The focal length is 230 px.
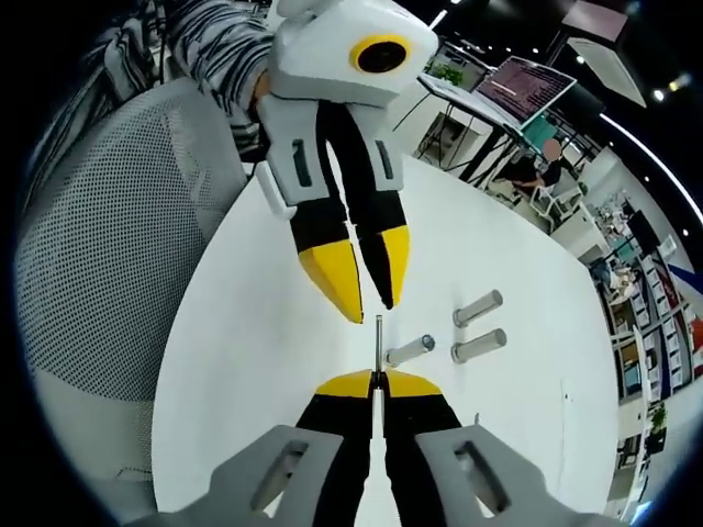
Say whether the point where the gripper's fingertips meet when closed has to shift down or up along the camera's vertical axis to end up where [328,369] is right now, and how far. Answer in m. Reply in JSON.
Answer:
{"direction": "down", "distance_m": 0.026}

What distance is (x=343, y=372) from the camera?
18.9 centimetres

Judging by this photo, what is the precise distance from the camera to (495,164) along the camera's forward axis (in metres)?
1.44

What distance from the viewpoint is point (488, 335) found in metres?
0.20

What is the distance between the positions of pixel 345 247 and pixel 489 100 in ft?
2.36

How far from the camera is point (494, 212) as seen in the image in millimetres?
466

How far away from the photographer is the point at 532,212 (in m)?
2.45

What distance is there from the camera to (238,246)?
0.707ft

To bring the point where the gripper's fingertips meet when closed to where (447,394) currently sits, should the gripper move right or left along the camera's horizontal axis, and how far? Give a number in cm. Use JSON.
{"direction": "right", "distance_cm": 8.2}

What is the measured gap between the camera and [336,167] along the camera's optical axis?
340mm

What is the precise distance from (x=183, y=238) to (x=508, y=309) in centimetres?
44.2

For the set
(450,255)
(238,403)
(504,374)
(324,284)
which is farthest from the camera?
(450,255)

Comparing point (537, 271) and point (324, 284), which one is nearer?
point (324, 284)

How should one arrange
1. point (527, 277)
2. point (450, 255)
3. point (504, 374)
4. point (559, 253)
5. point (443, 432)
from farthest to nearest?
point (559, 253) > point (527, 277) > point (450, 255) > point (504, 374) > point (443, 432)

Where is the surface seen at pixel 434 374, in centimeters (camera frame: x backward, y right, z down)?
(-21.6, 7.1, 11.0)

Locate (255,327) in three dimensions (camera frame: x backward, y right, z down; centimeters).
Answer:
(-18.3, -9.6, 5.2)

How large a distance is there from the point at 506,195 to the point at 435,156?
88.6cm

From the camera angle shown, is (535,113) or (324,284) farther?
(535,113)

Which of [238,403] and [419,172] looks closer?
[238,403]

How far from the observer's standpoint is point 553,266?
0.47m

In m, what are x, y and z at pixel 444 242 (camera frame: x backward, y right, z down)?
(-0.332, 0.117, -0.039)

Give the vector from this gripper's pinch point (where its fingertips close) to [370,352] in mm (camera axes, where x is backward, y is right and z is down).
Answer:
(-82, 1, 17)

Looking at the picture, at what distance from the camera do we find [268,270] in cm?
21.5

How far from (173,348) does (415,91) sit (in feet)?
6.48

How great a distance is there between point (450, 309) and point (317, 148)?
0.24 m

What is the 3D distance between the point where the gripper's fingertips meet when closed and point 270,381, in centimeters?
9.6

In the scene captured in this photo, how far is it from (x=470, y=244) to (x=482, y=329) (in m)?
0.15
